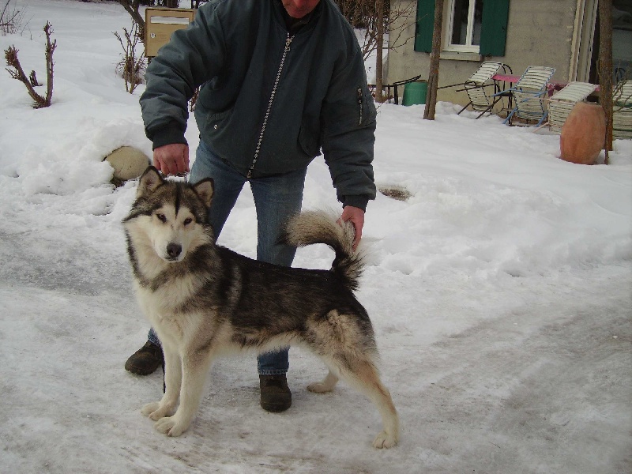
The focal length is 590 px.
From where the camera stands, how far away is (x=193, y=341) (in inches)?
108

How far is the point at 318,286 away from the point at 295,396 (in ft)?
2.61

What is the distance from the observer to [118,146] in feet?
21.4

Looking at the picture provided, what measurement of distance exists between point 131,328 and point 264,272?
54.1 inches

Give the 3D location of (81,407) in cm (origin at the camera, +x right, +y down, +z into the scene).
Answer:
(-116, 85, 292)

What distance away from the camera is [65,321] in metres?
3.80

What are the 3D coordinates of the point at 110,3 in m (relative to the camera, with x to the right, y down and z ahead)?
(-9.32, -10.62, 26.75)

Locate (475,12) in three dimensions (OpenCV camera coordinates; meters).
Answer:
(3.57, -5.02, 13.13)

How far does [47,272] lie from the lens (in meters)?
4.52

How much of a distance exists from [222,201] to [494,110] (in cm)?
1066

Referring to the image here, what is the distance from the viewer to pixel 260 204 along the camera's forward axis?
3.25 metres

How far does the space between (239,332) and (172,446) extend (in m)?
0.60

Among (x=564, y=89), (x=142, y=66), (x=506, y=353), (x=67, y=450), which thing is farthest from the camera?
(x=142, y=66)

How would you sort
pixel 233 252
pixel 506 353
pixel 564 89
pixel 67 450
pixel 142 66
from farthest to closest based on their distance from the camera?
pixel 142 66, pixel 564 89, pixel 506 353, pixel 233 252, pixel 67 450

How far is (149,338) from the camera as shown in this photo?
3.40 meters

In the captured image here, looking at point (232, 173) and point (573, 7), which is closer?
point (232, 173)

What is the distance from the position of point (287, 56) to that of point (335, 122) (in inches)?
17.6

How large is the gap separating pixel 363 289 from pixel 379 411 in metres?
1.77

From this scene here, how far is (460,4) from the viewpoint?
1329cm

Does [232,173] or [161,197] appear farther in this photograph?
[232,173]

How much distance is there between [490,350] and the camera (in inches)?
154

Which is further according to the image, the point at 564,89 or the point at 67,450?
the point at 564,89

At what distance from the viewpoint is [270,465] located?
8.65 ft
